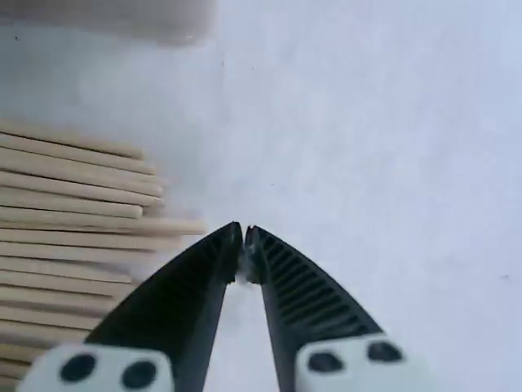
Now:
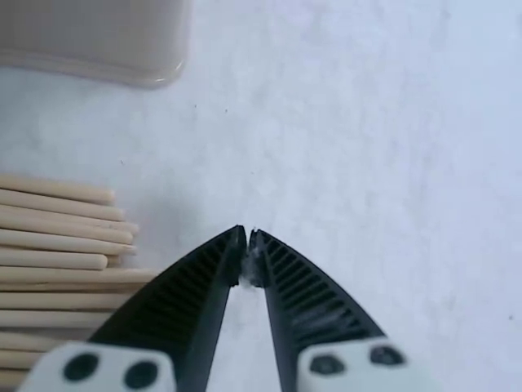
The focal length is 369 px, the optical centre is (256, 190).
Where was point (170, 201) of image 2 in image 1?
[195, 158]
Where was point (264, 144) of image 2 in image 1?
[288, 104]
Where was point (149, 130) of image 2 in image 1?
[178, 88]
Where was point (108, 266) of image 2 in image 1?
[142, 215]
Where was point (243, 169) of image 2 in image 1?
[265, 130]
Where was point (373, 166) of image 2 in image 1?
[397, 129]
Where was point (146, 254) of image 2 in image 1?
[174, 205]
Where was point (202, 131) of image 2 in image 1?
[228, 91]
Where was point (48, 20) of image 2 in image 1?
out of view
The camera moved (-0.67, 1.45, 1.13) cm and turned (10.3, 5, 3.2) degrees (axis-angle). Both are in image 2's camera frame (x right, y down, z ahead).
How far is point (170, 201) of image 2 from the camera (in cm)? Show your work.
In image 1: (195, 158)
Lens distortion: small
With the camera's turn undone = (195, 158) rotated by (-10.3, -5, -3.2) degrees = (161, 229)
Parallax in y = 229 − 201 = 28 px
Pixels from centre = 229 − 190 = 39 px
Depth = (focal length × move down − pixels from centre × move ahead) / parallax = (369 × 1.45 − 39 × 1.13) / 28 = (535.05 − 44.07) / 28 = 490.98 / 28 = 17.5 cm
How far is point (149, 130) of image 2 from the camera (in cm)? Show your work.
In image 1: (178, 88)
Lens distortion: small
With the camera's turn undone = (178, 88) rotated by (-10.3, -5, -3.2) degrees = (143, 161)
Parallax in y = 161 − 130 = 31 px
Pixels from centre = 161 − 190 = -29 px
Depth = (focal length × move down − pixels from centre × move ahead) / parallax = (369 × 1.45 − (-29) × 1.13) / 31 = (535.05 − (-32.77)) / 31 = 567.82 / 31 = 18.3 cm
